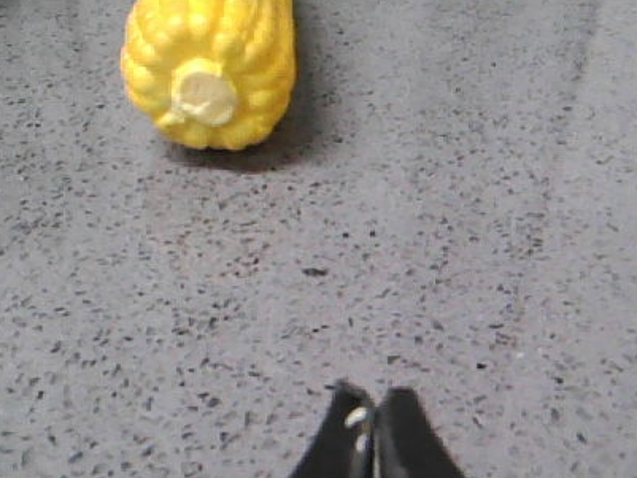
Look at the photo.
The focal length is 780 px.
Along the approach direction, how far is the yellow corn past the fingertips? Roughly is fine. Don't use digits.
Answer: twelve centimetres
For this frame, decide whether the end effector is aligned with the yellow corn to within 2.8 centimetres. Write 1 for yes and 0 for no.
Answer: 0
